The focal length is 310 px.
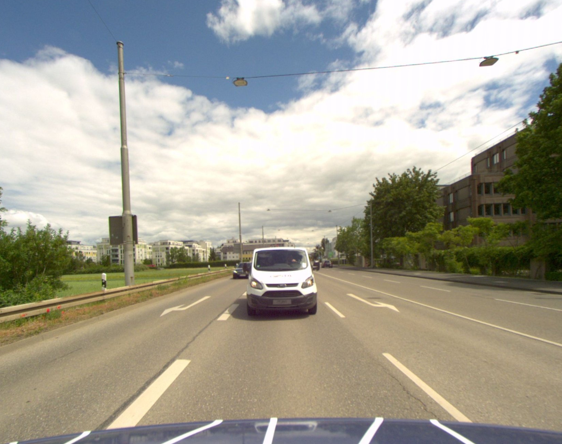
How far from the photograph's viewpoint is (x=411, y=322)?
7.90 meters

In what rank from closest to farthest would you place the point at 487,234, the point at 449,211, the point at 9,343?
the point at 9,343, the point at 487,234, the point at 449,211

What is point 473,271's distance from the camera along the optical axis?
81.4 feet

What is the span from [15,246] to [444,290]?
17339 millimetres

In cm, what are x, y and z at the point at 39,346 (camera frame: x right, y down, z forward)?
(-488, 252, 593)

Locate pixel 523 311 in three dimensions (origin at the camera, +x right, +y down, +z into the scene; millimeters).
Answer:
(7430, 2767, 9437)

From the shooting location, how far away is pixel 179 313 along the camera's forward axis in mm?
9787

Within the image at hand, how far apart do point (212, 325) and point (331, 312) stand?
3.80 meters

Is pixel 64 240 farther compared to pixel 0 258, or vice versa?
pixel 64 240

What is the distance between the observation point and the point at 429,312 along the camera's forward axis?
9.32m

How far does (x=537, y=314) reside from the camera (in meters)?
8.85

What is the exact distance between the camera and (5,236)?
6.37m

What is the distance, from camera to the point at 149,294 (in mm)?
12555

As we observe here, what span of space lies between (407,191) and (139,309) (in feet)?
133

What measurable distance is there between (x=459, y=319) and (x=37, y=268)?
11.5 metres

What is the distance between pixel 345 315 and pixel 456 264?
2236 cm

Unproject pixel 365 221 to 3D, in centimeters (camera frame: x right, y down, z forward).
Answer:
(1511, 26, 5687)

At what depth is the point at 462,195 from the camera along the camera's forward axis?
4883 cm

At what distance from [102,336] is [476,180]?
50.5 m

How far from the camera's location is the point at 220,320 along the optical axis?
852 centimetres

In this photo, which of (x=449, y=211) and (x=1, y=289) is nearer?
(x=1, y=289)

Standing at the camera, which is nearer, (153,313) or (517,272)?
(153,313)

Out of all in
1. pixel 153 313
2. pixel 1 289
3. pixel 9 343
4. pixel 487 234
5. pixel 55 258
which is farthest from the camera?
pixel 487 234
